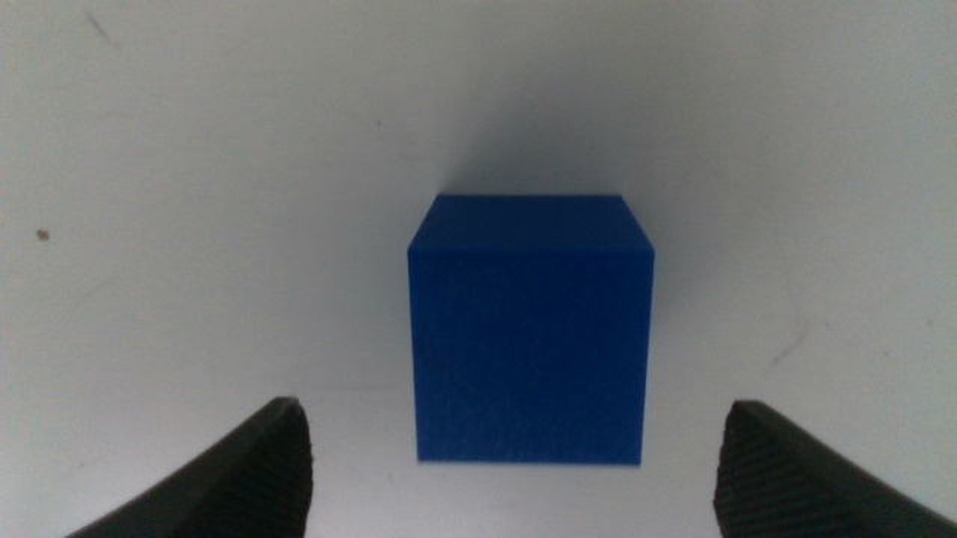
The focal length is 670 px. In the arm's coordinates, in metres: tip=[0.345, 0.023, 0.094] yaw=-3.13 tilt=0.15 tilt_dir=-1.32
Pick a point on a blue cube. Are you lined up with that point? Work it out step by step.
Blue cube: at (531, 329)
Spot straight below the gripper: (509, 400)
Gap right in the picture ≈ 0.004 m
Gap up in the picture ≈ 0.016 m
Picture right, in the arm's axes = (cos(yaw), sin(yaw)) = (cos(-3.13), sin(-3.13)) = (-1.000, -0.012)
Picture up, in the arm's axes = (-sin(yaw), cos(yaw)) = (0.012, -1.000)
Move = gap right · picture right + gap up · picture up = 0.004 · (-1.000, -0.012) + 0.016 · (0.012, -1.000) = (-0.004, -0.016) m
Goal = tip + move = (0.345, 0.023) + (-0.004, -0.016) = (0.341, 0.007) m
Distance to move = √((-0.004)² + (-0.016)²) = 0.016 m
Lined up (within 0.02 m)? 0.016 < 0.02, so yes
